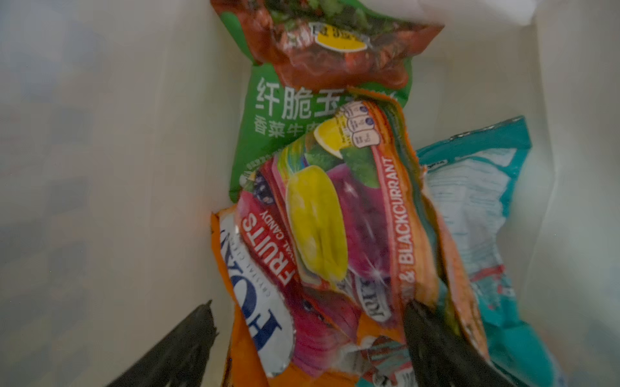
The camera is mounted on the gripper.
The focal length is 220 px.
Operator: Vertical misalignment, gripper frame, to the fruit-print packet @ x=332, y=242: how much and which way? Answer in a sentence.
Robot: You need 3.0 cm up.
Operator: Move the end effector until it points at the green packet @ x=285, y=112 — how far in each direction, sideways and vertical? Tell me briefly.
Robot: 1.4 cm to the left and 7.1 cm up.
Operator: How much do the fingers need to go left or right to get in line with the fruit-print packet @ x=332, y=242? Tell me briefly.
Robot: 0.9 cm to the right, more or less.
